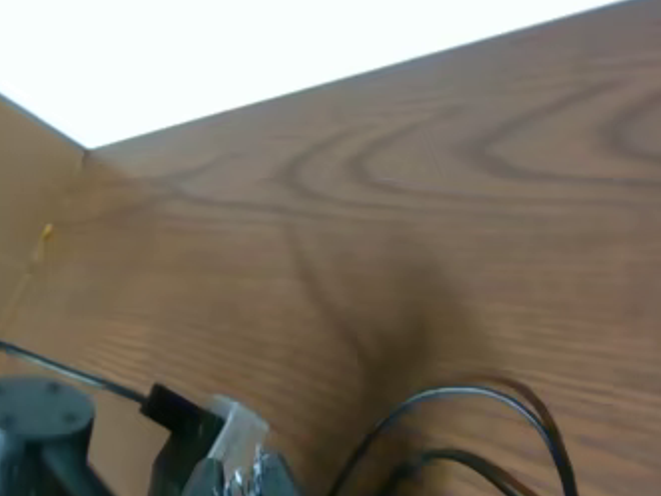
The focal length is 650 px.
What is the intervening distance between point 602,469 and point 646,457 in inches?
0.80

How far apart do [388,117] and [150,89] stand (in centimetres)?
33.8

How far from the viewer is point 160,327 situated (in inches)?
25.22

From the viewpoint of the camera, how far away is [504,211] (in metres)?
0.446

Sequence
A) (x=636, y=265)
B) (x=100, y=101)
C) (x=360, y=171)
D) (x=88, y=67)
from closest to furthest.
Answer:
1. (x=636, y=265)
2. (x=360, y=171)
3. (x=88, y=67)
4. (x=100, y=101)

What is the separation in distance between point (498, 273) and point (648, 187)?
0.093 metres

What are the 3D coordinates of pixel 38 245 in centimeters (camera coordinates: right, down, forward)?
(-45.1, -0.6, 94.8)

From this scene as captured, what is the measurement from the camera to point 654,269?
370 millimetres

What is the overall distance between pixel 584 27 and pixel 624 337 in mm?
228

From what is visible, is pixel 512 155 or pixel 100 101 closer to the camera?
pixel 512 155

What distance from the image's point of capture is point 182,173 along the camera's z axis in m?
0.756

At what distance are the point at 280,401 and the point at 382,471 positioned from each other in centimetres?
10.9

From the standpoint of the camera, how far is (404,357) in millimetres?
441

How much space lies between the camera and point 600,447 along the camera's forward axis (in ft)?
1.124

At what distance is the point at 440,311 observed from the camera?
17.33 inches

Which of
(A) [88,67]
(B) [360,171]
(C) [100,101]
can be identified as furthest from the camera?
(C) [100,101]

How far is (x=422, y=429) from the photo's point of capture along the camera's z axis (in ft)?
1.335

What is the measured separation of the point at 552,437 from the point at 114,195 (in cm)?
66.5

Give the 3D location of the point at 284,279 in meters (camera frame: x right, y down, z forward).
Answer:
(-0.041, 0.027, 0.553)

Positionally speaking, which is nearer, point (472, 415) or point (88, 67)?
point (472, 415)

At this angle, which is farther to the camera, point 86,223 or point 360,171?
point 86,223

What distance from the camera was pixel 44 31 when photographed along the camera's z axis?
71.1 centimetres

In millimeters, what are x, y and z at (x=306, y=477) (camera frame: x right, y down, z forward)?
(-17, 158, 442)
